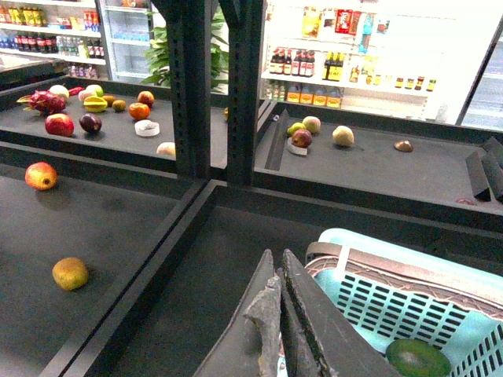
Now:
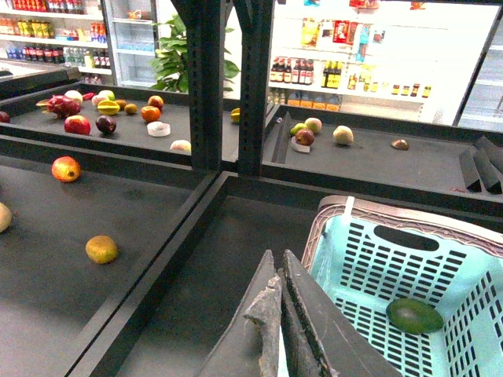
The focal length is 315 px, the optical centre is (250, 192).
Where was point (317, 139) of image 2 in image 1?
[316, 139]
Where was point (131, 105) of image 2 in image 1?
[119, 101]
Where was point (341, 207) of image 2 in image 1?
[333, 260]
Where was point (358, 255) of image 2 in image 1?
[355, 288]
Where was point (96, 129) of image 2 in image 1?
[80, 128]
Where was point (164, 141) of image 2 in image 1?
[152, 142]
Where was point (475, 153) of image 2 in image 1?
[483, 156]
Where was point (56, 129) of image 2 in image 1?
[37, 128]
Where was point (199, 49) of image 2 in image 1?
[181, 46]
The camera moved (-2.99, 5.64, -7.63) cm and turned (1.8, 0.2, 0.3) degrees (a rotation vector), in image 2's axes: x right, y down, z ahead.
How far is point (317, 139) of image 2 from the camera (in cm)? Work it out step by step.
Same point in image 1: (316, 139)
Lens distortion: small
With the camera's turn undone = (316, 139) rotated by (-1.8, -0.2, -0.3) degrees = (314, 149)
Disparity in y = 149 - 139 = 10 px
Pixels from centre = 149 - 192 = -43 px
Depth = (focal length * move down - pixels from centre * move ahead) / disparity = (315 * 5.64 - (-43) * (-7.63)) / 10 = (1776.6 - 328.09) / 10 = 1448.51 / 10 = 144.9 cm
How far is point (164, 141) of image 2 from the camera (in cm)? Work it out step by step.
Same point in image 1: (152, 142)
Lens distortion: small
With the camera's turn undone = (152, 142) rotated by (-1.8, -0.2, -0.3) degrees = (151, 153)
Disparity in x = 151 - 164 = -13 px
Pixels from centre = 151 - 250 = -99 px
Depth = (focal length * move right - pixels from centre * move ahead) / disparity = (315 * (-2.99) - (-99) * (-7.63)) / (-13) = (-941.85 - 755.37) / (-13) = -1697.22 / (-13) = 130.6 cm
